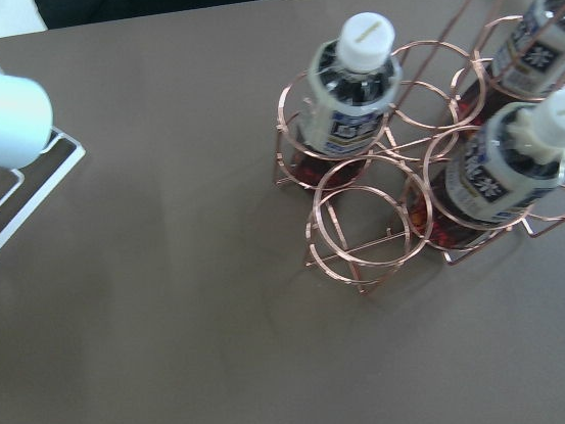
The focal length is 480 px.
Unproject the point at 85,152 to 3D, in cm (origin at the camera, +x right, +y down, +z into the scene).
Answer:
(-20.5, -6.2, 49.3)

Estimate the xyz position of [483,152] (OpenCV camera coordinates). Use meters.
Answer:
(0.140, -0.041, 0.330)

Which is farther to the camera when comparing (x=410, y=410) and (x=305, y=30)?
(x=305, y=30)

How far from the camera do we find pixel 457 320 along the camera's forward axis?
44.0 cm

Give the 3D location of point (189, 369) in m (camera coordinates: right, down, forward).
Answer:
(-0.083, 0.140, 0.423)

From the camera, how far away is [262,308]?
1.451ft

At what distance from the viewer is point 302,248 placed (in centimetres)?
46.2

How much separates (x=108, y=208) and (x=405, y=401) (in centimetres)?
33.2

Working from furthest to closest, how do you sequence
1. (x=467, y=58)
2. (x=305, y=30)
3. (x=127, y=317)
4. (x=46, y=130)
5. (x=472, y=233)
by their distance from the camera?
(x=305, y=30) → (x=467, y=58) → (x=127, y=317) → (x=472, y=233) → (x=46, y=130)

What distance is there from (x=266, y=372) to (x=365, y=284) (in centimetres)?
12.2

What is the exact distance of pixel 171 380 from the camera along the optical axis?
41.9cm

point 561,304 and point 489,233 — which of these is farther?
point 561,304

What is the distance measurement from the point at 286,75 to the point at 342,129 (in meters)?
0.190

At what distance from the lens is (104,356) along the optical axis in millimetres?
426

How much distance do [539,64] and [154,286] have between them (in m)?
0.397

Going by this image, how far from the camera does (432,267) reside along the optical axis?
457mm

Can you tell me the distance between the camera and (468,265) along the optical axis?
45.8cm

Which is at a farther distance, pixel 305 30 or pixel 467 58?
pixel 305 30

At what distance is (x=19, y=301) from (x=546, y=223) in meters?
0.513

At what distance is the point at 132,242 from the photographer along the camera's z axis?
0.463 m

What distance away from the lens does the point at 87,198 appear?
1.565 feet

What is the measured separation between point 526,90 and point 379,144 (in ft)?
0.467

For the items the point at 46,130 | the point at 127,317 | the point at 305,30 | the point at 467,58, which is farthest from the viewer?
the point at 305,30
